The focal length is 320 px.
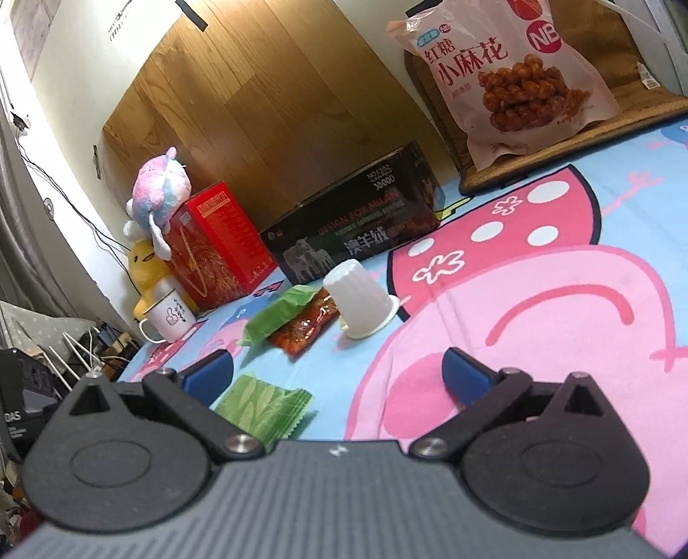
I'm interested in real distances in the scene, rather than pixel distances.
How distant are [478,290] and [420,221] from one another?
0.14m

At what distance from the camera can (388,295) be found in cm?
24.3

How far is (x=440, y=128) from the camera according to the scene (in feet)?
1.38

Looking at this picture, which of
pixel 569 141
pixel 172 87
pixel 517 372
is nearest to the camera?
pixel 517 372

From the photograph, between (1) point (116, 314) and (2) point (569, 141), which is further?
(1) point (116, 314)

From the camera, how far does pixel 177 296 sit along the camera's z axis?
60.3cm

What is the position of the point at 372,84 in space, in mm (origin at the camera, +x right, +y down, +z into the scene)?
(54, -276, 406)

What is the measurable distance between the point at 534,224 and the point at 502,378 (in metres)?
0.16

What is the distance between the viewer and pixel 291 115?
46.9 cm

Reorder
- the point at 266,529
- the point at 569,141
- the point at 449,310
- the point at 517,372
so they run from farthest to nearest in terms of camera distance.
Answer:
the point at 569,141
the point at 449,310
the point at 517,372
the point at 266,529

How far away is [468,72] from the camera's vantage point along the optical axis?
0.971 ft

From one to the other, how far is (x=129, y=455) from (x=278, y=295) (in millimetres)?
382

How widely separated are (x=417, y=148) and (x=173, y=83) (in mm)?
498

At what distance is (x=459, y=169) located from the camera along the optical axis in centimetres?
43.3

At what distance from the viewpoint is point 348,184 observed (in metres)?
0.31

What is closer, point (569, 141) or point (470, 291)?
point (470, 291)

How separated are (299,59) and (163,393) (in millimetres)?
494

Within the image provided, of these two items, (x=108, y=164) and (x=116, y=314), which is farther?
(x=116, y=314)

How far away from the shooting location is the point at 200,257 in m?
0.55

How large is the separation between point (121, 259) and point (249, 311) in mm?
685

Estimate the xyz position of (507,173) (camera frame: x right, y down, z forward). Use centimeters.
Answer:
(17.5, -10.4, 28.2)

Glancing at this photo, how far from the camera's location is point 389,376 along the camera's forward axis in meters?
0.17

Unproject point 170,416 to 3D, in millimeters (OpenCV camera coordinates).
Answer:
(-42, 36, 67)
